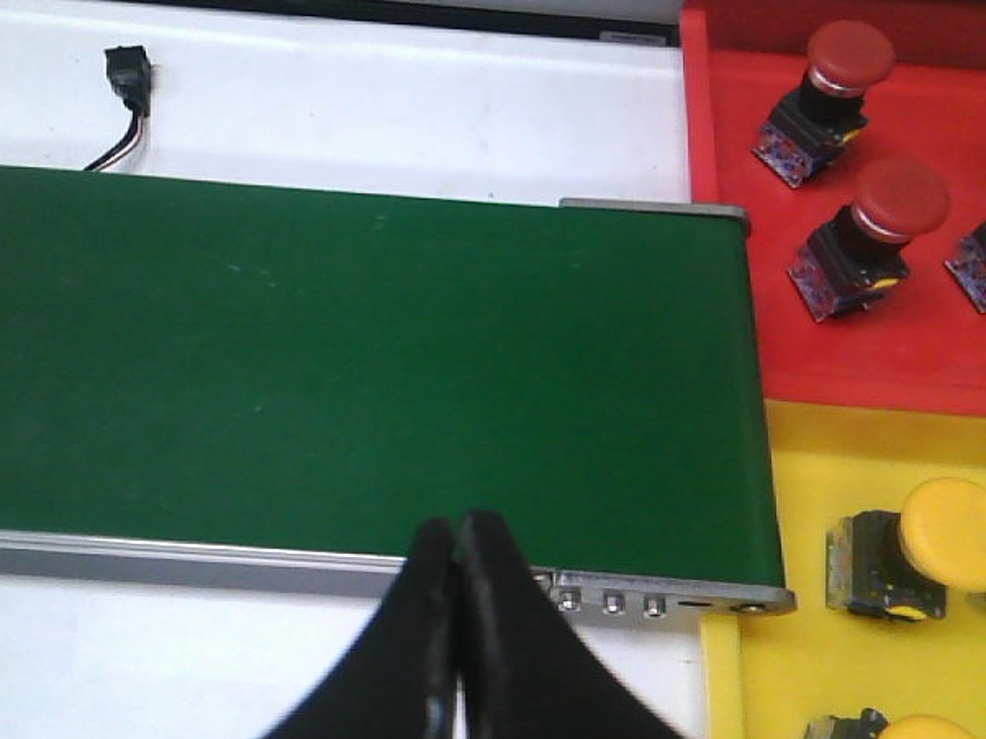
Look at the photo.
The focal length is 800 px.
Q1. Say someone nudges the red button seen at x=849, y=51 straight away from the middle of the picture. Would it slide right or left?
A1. Right.

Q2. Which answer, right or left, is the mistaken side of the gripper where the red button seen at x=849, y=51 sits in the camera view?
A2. Left.

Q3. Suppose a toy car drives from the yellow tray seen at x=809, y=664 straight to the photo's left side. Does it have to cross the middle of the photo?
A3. Yes.

